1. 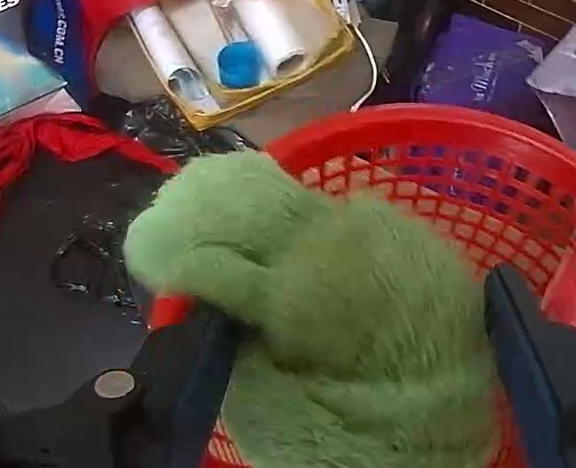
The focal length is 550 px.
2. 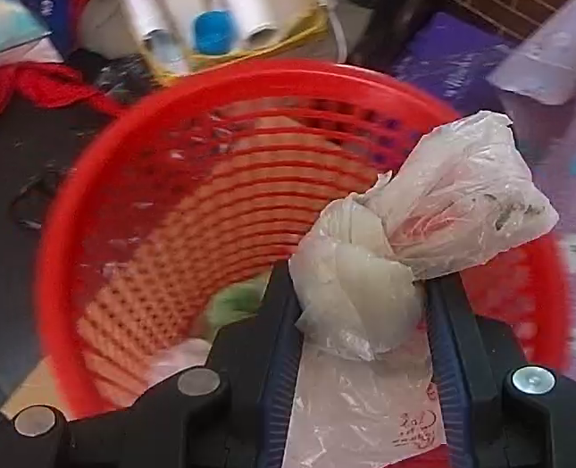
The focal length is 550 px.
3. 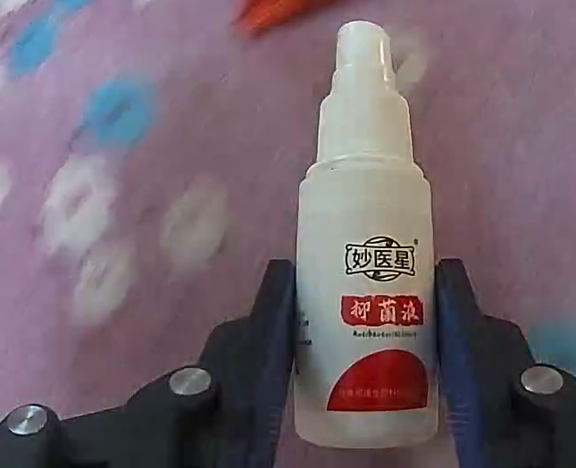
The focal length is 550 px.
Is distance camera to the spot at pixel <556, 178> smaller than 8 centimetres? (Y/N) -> N
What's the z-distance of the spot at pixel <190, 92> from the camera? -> approximately 15 centimetres
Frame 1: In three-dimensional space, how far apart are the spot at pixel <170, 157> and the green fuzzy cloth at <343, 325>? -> approximately 60 centimetres
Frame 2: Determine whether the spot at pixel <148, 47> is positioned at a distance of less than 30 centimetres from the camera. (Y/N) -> N
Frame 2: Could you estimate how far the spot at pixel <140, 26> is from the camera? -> approximately 63 centimetres
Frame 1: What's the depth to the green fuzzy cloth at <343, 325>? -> approximately 10 centimetres
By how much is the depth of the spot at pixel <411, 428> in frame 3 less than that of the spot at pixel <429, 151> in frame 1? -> 14 centimetres
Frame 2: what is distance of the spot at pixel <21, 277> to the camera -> approximately 59 centimetres
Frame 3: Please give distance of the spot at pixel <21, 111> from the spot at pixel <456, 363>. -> approximately 14 centimetres
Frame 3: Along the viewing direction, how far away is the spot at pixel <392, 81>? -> approximately 12 centimetres
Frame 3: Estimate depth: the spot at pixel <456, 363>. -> approximately 9 centimetres
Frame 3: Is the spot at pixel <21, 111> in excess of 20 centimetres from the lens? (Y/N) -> N
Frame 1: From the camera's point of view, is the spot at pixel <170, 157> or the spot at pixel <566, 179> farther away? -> the spot at pixel <170, 157>
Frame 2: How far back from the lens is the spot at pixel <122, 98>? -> approximately 69 centimetres
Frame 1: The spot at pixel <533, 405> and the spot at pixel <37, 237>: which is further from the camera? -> the spot at pixel <37, 237>
